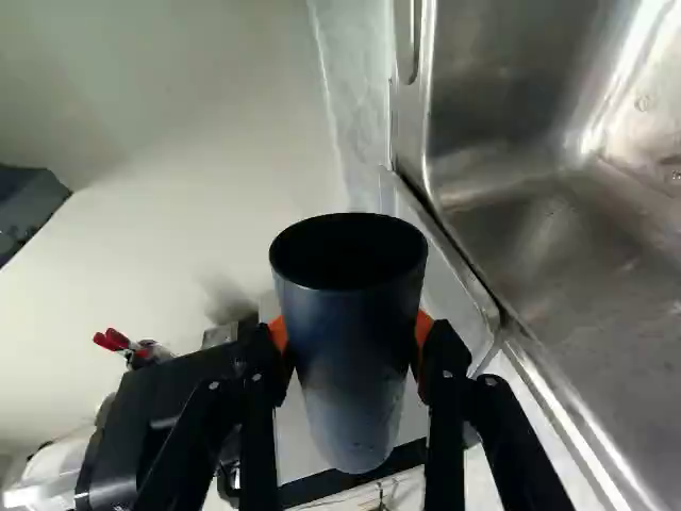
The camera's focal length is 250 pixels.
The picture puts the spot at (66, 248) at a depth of 18 inches.
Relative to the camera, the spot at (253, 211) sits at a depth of 20 inches.
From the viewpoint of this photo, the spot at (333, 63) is 14 inches away.
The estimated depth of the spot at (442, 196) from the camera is 13 inches.
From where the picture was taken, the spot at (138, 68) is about 13 inches away.
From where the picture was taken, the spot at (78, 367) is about 27 inches away.
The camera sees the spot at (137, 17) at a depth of 11 inches.
